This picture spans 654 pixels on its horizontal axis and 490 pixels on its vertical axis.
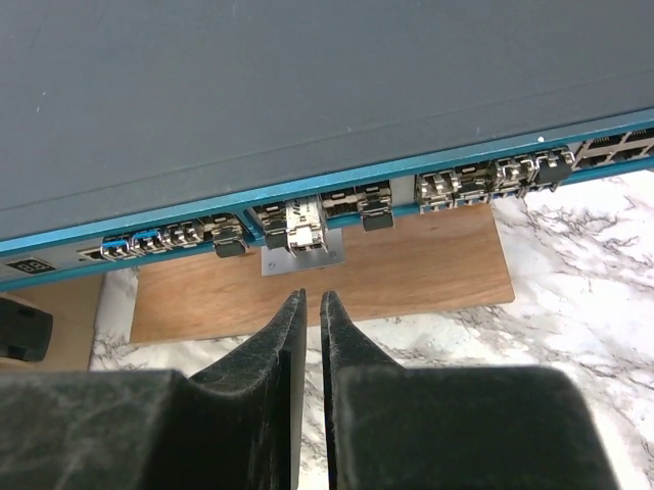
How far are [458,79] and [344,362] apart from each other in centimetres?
12.6

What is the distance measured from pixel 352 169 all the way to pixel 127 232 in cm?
9.6

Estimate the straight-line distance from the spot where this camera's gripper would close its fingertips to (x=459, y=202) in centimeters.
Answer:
7.4

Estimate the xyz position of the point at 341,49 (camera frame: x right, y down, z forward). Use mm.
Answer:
(5, -87, 174)

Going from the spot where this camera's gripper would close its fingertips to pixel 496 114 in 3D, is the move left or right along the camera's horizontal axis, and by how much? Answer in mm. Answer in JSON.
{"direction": "right", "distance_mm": 68}

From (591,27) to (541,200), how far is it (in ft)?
1.084

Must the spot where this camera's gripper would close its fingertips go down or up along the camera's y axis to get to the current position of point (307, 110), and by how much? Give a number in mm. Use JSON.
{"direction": "up", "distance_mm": 76}

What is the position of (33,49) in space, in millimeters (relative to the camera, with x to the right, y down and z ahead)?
(-161, -107, 214)

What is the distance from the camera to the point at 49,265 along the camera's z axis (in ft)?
0.634

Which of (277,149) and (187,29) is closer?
(277,149)

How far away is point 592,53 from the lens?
15.0cm

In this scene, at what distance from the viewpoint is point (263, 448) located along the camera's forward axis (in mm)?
72

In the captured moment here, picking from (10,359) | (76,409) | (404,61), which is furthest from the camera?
(10,359)

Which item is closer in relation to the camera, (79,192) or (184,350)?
(79,192)

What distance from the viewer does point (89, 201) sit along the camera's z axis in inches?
6.57

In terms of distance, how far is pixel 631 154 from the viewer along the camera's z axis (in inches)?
6.47

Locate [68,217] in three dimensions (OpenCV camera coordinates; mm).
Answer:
(-109, -13, 166)

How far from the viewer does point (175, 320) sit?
47.9 centimetres

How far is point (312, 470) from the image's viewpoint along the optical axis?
394 millimetres

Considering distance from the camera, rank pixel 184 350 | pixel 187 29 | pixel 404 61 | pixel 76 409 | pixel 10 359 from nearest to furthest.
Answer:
pixel 76 409, pixel 404 61, pixel 187 29, pixel 10 359, pixel 184 350

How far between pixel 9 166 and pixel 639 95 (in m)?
0.262

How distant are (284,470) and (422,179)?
0.109 m

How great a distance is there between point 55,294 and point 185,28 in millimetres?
380

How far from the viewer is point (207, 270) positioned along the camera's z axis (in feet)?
1.628

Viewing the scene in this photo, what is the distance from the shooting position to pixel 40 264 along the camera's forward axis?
19.1 centimetres

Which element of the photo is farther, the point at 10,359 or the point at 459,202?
the point at 10,359

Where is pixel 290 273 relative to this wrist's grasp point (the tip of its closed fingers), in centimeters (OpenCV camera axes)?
(-4.0, 1.0, 31.9)
